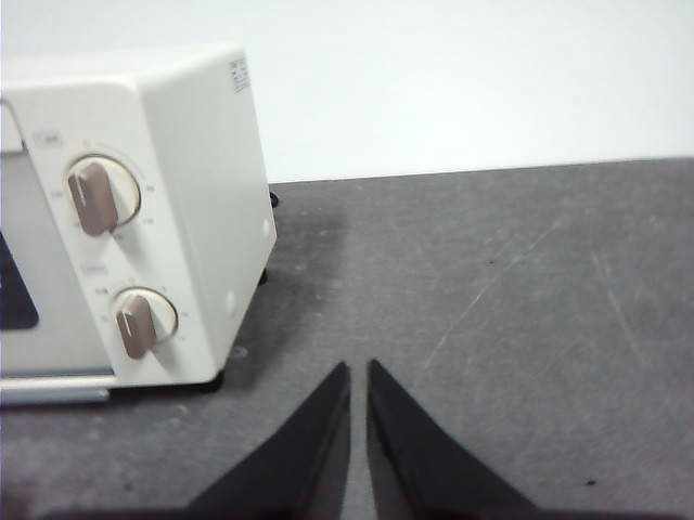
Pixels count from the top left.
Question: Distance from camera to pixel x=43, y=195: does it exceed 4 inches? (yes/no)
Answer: yes

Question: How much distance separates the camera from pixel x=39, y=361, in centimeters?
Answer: I'd say 30.4 centimeters.

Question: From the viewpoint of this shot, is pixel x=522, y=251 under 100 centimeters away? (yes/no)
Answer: yes

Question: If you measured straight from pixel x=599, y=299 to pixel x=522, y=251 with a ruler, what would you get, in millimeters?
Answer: About 99 millimeters.

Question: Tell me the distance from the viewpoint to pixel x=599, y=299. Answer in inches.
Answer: I'd say 15.7 inches.

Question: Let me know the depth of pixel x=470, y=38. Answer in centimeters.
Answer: 62.2 centimeters, roughly.

